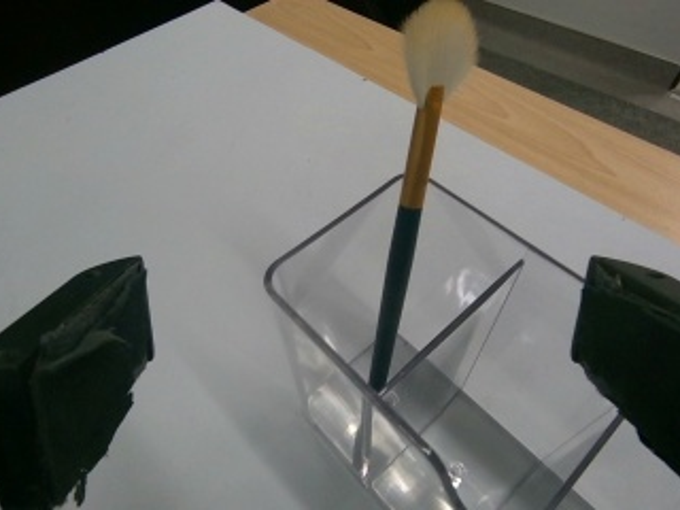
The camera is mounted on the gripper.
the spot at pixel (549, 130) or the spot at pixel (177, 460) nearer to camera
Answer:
the spot at pixel (177, 460)
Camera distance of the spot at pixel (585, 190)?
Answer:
approx. 30.4 centimeters
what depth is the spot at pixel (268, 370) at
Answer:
approx. 21.3 centimeters
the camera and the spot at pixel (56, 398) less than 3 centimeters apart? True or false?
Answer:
false
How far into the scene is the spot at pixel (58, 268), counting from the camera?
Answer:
approx. 25.0 centimeters
